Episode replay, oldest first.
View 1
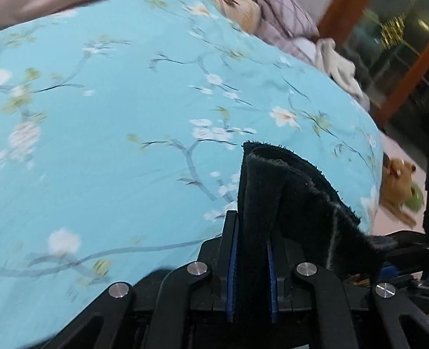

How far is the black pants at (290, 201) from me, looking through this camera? 11.1 centimeters
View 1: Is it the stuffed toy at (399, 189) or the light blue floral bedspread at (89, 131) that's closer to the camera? The light blue floral bedspread
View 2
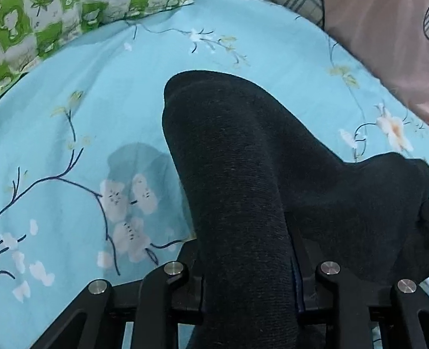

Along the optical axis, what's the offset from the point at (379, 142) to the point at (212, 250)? -26.7 centimeters
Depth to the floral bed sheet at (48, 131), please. 16.6 centimeters
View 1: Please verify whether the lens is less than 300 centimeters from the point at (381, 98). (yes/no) Yes
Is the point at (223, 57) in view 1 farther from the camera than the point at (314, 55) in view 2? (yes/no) Yes
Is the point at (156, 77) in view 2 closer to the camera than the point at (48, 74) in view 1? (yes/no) Yes
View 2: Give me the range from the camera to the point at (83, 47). 22.2 centimeters
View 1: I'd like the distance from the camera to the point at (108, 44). 38.3 centimeters
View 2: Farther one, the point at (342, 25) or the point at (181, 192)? The point at (342, 25)
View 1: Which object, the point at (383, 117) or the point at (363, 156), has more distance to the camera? The point at (383, 117)
